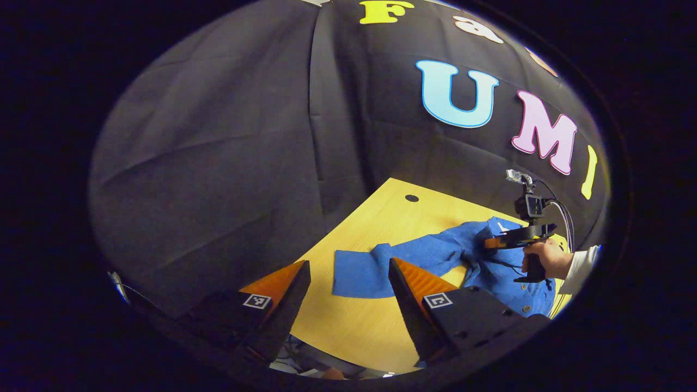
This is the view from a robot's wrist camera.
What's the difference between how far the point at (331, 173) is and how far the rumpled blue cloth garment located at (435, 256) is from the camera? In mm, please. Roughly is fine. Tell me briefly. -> The point at (331, 173) sits 495 mm further back.
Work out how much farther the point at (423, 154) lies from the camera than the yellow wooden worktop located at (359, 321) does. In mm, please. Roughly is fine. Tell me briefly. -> 422 mm behind.
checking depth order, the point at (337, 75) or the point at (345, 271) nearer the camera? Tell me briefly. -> The point at (345, 271) is nearer the lens.
